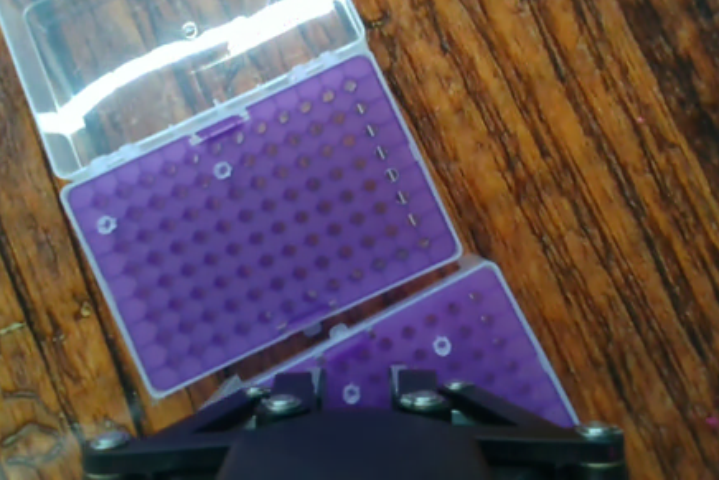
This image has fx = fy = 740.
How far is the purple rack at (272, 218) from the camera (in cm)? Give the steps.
Real size ≈ 12.1 cm
Edge pixels: (105, 296), (417, 153)
Size in pixels = √((417 - 105)² + (296 - 153)²) = 343 px
Distance from the camera = focal length · real size / size in pixels = 740 · 12.1 / 343 = 26.1 cm
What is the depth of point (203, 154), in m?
0.27
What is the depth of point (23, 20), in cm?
29.8
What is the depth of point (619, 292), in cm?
30.7
